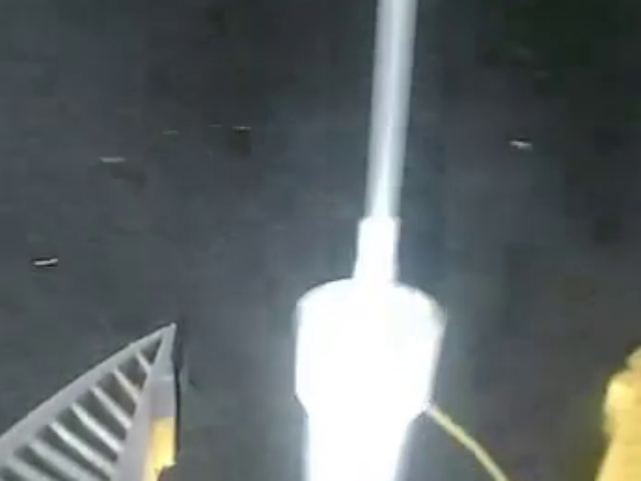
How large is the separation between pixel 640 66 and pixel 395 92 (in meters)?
0.037

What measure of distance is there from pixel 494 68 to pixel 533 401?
0.205 ft

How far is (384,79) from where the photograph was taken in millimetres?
139

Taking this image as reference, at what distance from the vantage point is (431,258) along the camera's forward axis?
15.1cm

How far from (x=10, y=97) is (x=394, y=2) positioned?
0.071 metres

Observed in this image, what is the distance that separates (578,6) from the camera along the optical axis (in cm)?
13.1

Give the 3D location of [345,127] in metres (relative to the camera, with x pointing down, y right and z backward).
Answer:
(-0.019, 0.004, -0.143)

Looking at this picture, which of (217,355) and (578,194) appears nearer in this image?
(578,194)

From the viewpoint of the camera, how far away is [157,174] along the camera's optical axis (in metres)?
0.153

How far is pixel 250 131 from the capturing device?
0.146 m

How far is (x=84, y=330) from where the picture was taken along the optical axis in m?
0.169

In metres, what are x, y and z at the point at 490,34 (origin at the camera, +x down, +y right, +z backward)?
(-0.032, 0.027, -0.134)

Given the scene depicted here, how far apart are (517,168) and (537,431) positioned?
52 mm

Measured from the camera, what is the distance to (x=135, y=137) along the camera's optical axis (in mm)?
150

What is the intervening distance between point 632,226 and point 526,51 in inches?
1.35

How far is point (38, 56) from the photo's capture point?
14.7 cm

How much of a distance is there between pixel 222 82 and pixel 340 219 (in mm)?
31

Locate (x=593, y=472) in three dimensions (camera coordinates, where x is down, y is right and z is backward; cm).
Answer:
(4.3, 5.1, -16.3)

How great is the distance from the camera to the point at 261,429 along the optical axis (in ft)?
0.563

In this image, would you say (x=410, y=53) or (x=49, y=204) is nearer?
(x=410, y=53)
